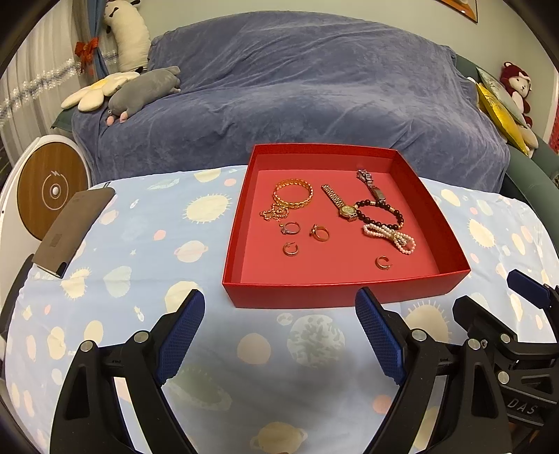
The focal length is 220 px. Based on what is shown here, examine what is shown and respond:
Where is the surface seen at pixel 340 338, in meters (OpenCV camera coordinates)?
(0.055, 0.094, 0.177)

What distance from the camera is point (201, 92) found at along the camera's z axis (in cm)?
81.8

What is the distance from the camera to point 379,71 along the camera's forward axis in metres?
0.797

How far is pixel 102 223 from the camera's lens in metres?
0.283

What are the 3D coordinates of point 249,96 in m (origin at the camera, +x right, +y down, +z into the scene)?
(-0.120, -0.533, 0.709)

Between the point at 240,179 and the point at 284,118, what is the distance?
460 mm

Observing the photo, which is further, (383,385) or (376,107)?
(376,107)

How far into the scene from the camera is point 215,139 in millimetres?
720

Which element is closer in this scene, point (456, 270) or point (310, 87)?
point (456, 270)

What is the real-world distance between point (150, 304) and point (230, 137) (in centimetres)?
67.2

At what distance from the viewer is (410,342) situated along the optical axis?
63 mm

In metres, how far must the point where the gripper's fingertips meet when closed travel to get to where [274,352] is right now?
0.080

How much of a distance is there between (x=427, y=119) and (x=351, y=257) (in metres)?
0.811

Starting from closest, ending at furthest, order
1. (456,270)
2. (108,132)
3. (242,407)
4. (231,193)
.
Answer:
(242,407) → (456,270) → (231,193) → (108,132)

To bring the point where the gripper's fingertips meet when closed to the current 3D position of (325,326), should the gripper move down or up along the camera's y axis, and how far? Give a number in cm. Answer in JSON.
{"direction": "down", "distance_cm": 5.0}

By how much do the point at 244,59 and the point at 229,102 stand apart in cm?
42.2

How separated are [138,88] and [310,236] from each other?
1.099 metres

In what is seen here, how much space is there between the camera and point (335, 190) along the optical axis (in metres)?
0.314

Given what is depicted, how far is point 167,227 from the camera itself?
27.2 cm

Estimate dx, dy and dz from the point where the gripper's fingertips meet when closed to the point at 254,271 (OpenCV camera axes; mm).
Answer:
(-28, 4, 97)

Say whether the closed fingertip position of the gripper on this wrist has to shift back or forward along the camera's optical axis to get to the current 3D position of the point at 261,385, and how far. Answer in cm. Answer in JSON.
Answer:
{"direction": "forward", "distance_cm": 2.0}

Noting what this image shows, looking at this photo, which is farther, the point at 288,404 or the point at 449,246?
the point at 449,246

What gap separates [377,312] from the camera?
0.084m

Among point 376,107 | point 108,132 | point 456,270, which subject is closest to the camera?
point 456,270

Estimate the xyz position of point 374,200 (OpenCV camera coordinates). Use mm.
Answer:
(140, -52, 298)

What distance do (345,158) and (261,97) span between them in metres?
0.556

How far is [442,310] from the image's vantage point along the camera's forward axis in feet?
0.597
